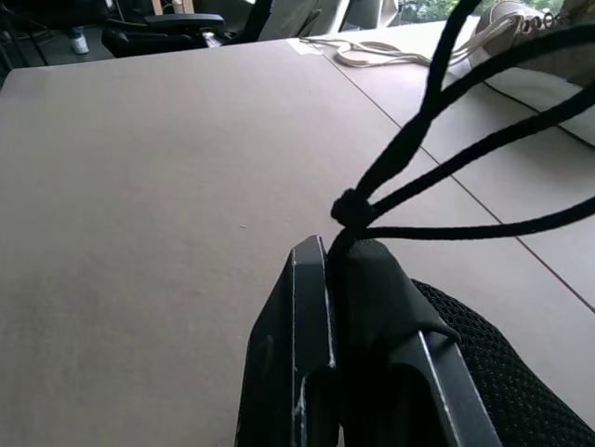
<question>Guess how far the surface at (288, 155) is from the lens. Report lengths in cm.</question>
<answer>31.9cm</answer>
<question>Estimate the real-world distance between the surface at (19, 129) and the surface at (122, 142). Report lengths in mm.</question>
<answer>112mm</answer>
